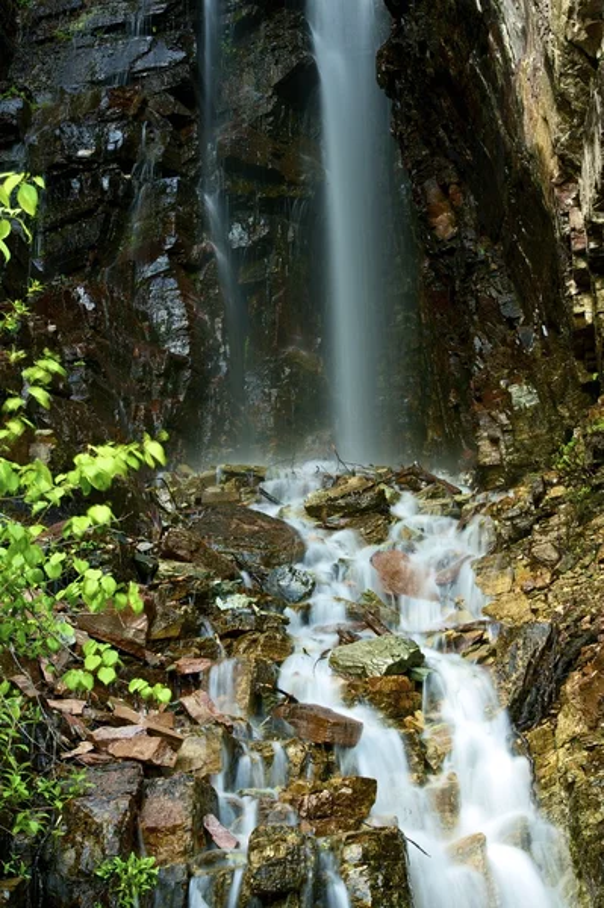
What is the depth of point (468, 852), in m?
5.234
